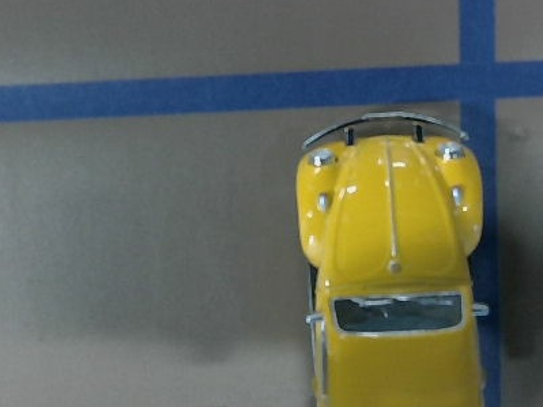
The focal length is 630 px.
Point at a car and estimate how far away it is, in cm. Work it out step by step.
Position in the image: (388, 181)
Edges: (309, 323), (475, 318)
Size in pixels = sqrt((475 - 309)**2 + (323 - 318)**2) = 166 px
True size ~ 4.1 cm
Distance from the camera = focal length * true size / size in pixels = 630 * 4.1 / 166 = 15.6 cm
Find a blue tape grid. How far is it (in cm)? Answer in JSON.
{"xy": [475, 82], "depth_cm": 18.0}
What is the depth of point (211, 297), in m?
0.19
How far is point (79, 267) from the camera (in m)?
0.19
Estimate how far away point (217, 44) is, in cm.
17.8
